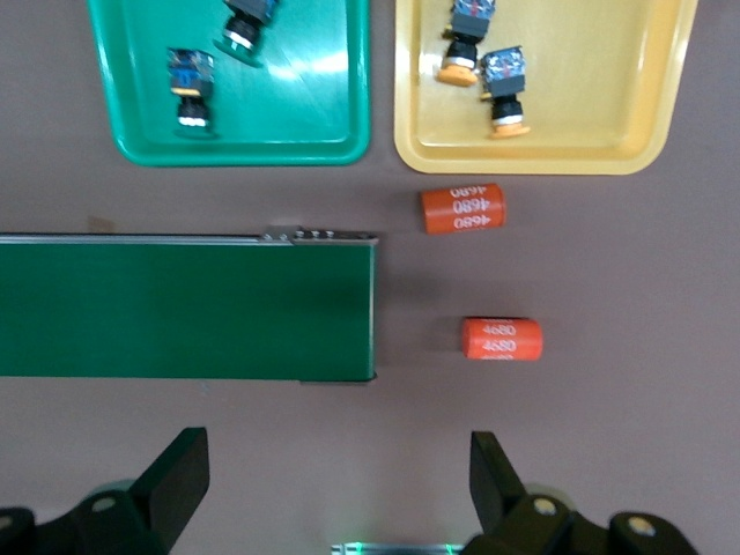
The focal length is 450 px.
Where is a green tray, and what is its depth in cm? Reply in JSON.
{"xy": [296, 110], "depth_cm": 45.2}
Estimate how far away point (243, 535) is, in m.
0.65
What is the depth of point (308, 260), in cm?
43.3
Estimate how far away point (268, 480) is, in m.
0.61
